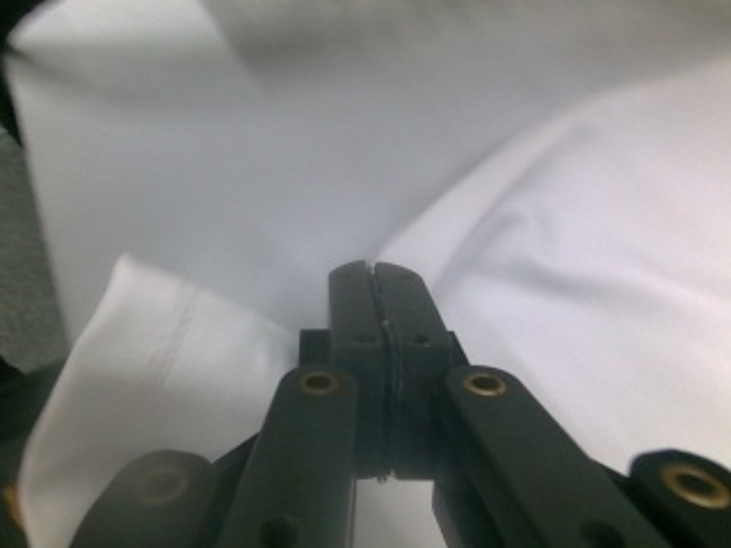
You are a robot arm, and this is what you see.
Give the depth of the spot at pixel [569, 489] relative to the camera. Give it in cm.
5.4 centimetres or so.
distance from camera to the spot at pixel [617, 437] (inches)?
Close to 5.1 inches.
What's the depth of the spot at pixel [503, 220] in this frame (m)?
It's roughly 0.156 metres from the lens.
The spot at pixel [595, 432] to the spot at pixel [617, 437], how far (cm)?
It's about 0.6 centimetres.
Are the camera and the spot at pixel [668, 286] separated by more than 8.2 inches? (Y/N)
N.
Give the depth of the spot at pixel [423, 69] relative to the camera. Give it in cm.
That's 18.3 centimetres.
